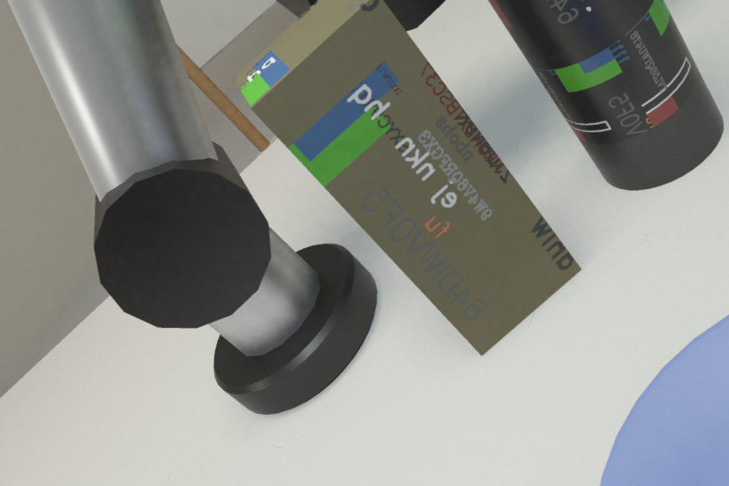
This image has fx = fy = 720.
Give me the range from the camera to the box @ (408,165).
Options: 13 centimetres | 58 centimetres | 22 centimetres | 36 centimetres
36 centimetres
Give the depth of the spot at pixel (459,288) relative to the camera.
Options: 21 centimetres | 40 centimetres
40 centimetres
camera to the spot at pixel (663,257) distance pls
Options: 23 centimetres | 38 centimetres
38 centimetres
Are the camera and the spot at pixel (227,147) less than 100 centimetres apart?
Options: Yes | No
No
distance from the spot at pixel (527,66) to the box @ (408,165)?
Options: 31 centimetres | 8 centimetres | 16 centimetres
31 centimetres
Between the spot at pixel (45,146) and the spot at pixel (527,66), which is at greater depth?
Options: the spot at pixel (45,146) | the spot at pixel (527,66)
the spot at pixel (45,146)
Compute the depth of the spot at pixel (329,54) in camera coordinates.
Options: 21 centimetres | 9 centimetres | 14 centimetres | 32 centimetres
32 centimetres
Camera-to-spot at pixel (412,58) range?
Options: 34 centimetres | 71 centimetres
34 centimetres
